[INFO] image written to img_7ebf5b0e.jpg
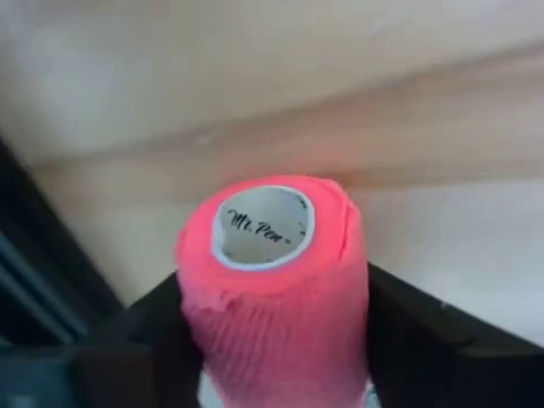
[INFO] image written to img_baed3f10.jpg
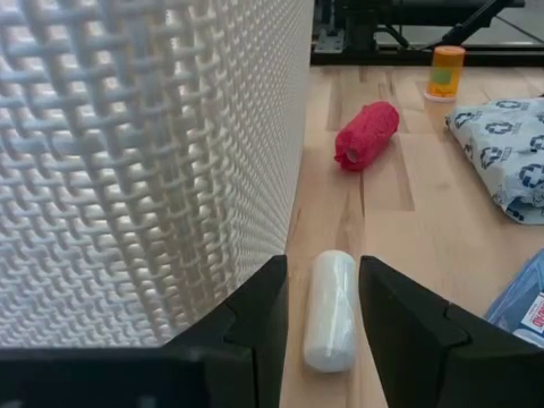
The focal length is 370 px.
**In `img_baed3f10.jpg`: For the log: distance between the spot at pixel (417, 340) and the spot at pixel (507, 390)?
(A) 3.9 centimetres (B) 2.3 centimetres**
B

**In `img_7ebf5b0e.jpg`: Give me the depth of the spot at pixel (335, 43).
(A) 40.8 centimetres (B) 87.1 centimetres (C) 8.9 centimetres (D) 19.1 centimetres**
C

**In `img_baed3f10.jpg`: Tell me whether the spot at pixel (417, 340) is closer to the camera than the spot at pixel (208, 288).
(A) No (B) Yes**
B

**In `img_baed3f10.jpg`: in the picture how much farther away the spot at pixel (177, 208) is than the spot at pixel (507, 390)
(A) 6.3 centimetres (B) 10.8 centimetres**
A

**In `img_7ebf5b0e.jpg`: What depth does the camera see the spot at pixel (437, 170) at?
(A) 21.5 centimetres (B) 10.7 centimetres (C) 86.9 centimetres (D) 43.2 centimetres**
B

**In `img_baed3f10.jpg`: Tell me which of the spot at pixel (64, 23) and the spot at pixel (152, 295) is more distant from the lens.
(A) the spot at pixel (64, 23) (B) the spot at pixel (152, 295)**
B

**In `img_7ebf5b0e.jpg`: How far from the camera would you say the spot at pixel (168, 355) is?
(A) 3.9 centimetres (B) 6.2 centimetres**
B

